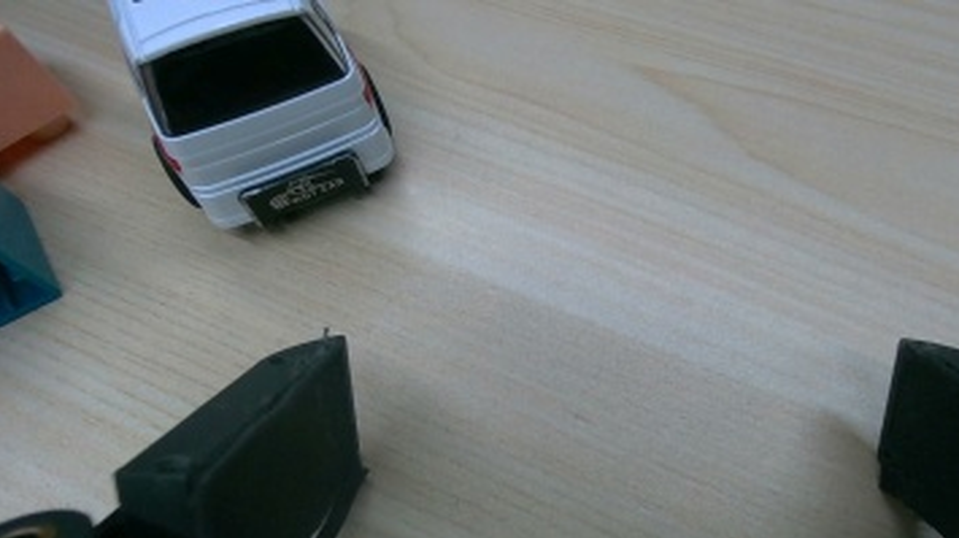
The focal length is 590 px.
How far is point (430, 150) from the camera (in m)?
0.131
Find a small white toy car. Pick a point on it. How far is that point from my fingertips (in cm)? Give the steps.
Where the fingertips would meet: pixel (612, 358), depth: about 11.2 cm
Small white toy car: pixel (266, 114), depth: about 10.3 cm
Forward = object depth - fingertip depth = 10.3 - 11.2 = -0.9 cm
Right of the fingertips: about -6.2 cm
Down from the fingertips: about -4.3 cm
Distance = sqrt(forward^2 + right^2 + down^2) = sqrt((-0.9)^2 + (-6.2)^2 + (-4.3)^2) = 7.6 cm
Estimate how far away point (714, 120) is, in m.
0.136
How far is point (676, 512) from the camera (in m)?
0.094
